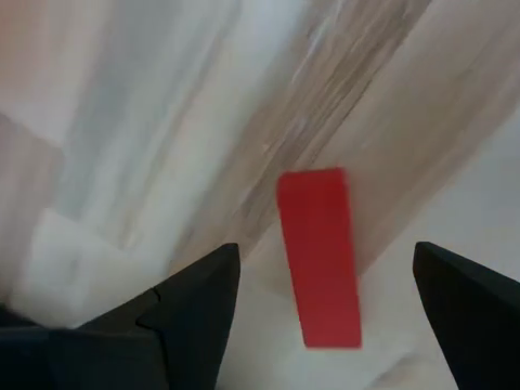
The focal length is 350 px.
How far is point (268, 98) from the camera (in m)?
0.125
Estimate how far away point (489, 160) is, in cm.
12.4
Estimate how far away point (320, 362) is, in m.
0.174
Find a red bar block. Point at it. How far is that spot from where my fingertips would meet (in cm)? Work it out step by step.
Where the fingertips would meet: at (326, 260), depth ≈ 11.0 cm
Red bar block: at (316, 258), depth ≈ 13.4 cm
Forward = object depth - fingertip depth = 13.4 - 11.0 = 2.4 cm
Right of the fingertips ≈ -0.1 cm
Down from the fingertips ≈ 0.4 cm
Distance = sqrt(forward^2 + right^2 + down^2) = sqrt(2.4^2 + (-0.1)^2 + 0.4^2) = 2.4 cm
